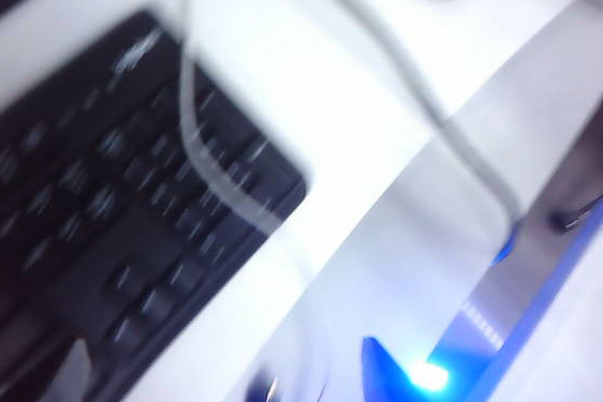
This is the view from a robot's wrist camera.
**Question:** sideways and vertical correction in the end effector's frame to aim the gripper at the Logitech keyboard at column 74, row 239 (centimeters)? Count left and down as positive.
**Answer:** 8.9, 7.9

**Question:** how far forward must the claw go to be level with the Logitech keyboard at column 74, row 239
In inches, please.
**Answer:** 5.0

